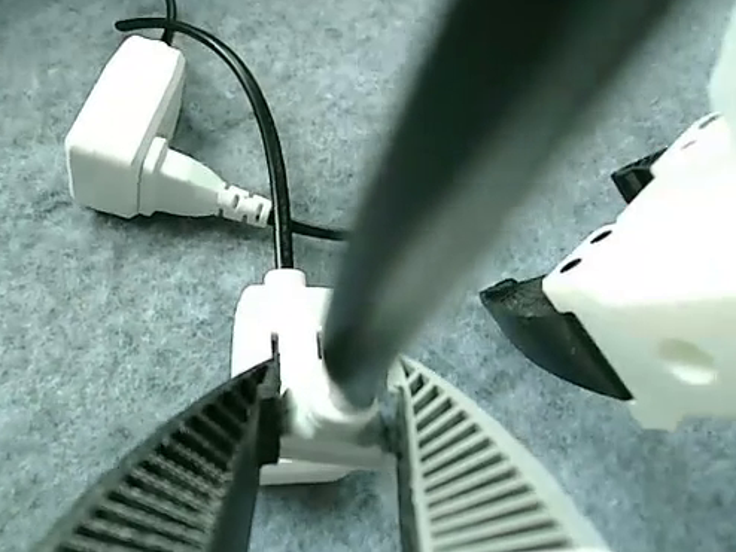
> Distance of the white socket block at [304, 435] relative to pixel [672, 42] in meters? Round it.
In the real scene, pixel [672, 42] and the white socket block at [304, 435] are separated by 0.24 m, point to point.
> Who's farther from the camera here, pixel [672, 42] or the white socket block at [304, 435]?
In this photo, of pixel [672, 42] and the white socket block at [304, 435], the more distant one is pixel [672, 42].
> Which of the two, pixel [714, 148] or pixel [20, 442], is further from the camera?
Comparing pixel [20, 442] and pixel [714, 148], the more distant object is pixel [20, 442].
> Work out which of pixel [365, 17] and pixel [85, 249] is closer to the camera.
Of pixel [365, 17] and pixel [85, 249], nearest the camera position is pixel [85, 249].
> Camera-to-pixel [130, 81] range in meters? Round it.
The distance between the lens and pixel [130, 81] is 0.19 m.
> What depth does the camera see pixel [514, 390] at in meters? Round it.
From where the picture was taken, pixel [514, 390] is about 0.20 m away.
